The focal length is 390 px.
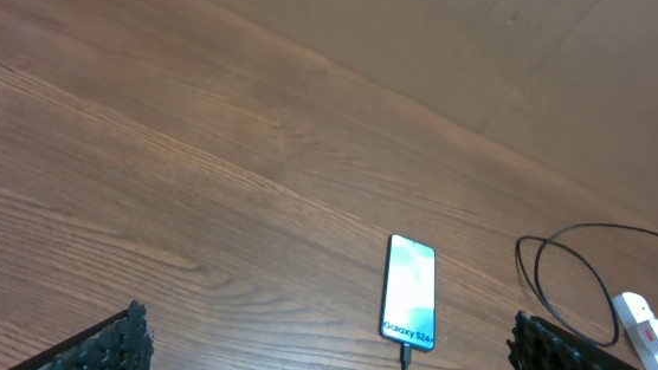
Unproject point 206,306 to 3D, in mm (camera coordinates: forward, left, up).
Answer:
(418, 134, -133)

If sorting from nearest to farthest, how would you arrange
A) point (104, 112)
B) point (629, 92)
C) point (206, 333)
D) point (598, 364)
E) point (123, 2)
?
1. point (598, 364)
2. point (206, 333)
3. point (104, 112)
4. point (123, 2)
5. point (629, 92)

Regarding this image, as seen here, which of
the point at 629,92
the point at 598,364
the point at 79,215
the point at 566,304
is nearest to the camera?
the point at 598,364

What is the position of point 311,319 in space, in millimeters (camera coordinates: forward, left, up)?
(452, 20, -160)

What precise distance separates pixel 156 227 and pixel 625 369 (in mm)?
464

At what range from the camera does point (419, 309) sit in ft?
1.659

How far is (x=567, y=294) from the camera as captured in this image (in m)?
0.639

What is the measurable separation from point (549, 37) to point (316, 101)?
0.441 m

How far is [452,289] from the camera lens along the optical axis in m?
0.556

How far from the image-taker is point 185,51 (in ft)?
2.167

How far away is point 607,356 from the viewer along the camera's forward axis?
69 mm

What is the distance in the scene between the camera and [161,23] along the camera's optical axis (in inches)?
26.96

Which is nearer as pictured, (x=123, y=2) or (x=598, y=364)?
(x=598, y=364)

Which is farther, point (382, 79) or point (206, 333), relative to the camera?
point (382, 79)

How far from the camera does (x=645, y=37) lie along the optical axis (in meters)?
0.663

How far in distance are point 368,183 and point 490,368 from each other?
316 millimetres

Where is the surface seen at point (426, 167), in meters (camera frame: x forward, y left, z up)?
(0.709, -0.180, 0.032)

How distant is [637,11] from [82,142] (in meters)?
0.875

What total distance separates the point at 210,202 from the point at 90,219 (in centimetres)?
13.3

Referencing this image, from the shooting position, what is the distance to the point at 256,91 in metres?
0.666

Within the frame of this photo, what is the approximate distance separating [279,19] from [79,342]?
800 mm

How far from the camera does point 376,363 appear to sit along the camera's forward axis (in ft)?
1.469

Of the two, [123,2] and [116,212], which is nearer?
[116,212]
